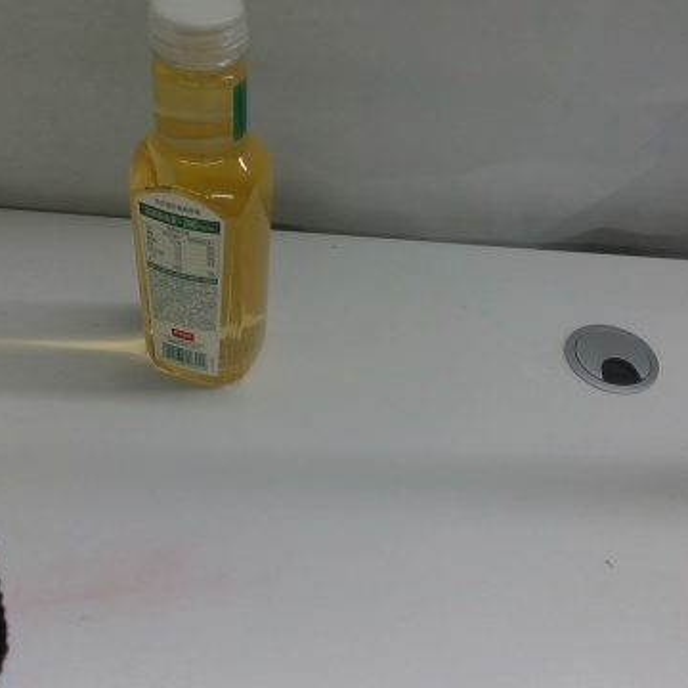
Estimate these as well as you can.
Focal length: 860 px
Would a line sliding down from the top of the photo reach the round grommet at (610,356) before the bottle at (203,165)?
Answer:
No
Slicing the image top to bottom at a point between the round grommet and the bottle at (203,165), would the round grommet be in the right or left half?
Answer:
Right
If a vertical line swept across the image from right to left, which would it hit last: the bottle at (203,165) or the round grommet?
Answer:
The bottle
